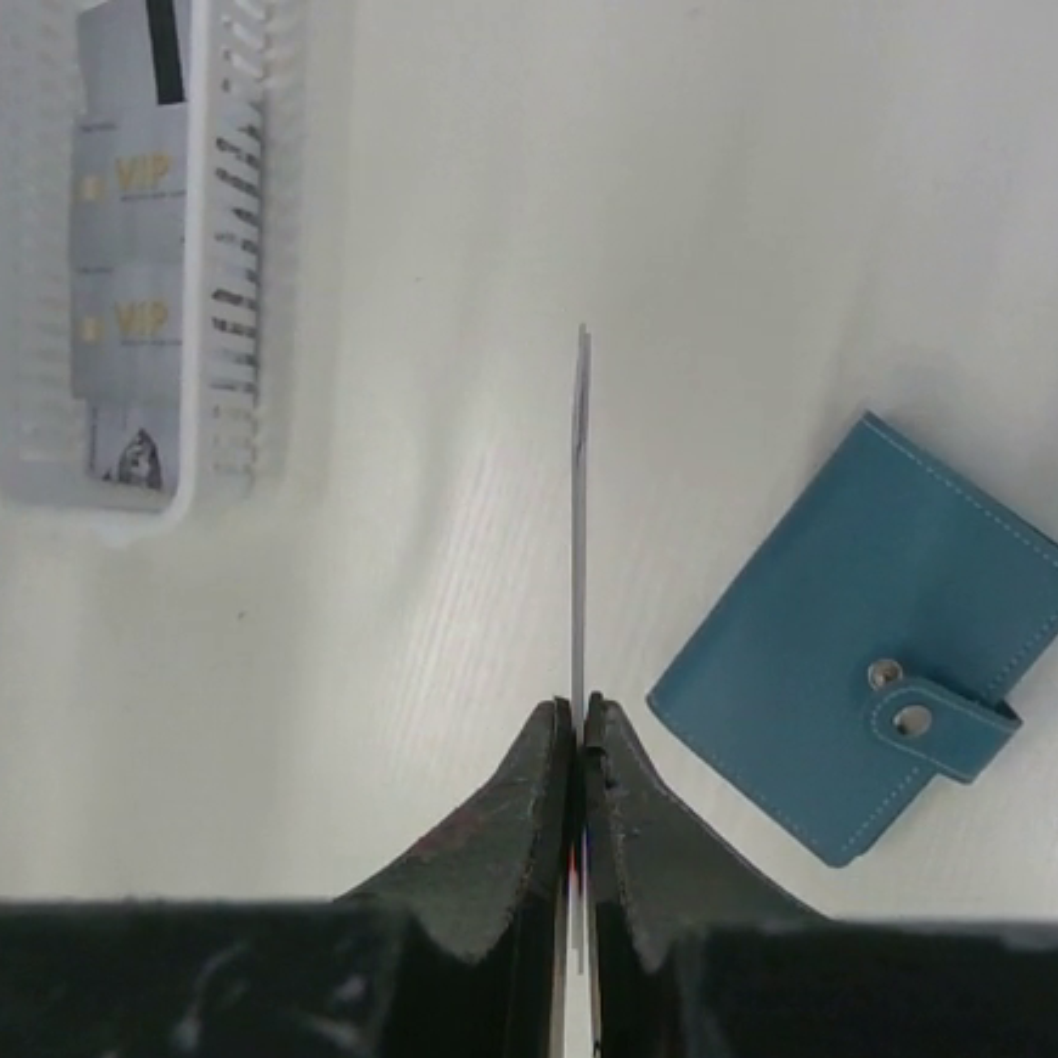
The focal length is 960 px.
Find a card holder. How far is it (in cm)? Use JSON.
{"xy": [852, 670], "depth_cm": 25.7}
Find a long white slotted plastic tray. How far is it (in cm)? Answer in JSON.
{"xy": [18, 42], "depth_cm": 35.5}
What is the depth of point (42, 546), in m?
0.388
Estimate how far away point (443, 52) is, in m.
0.307
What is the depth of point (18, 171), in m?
0.363
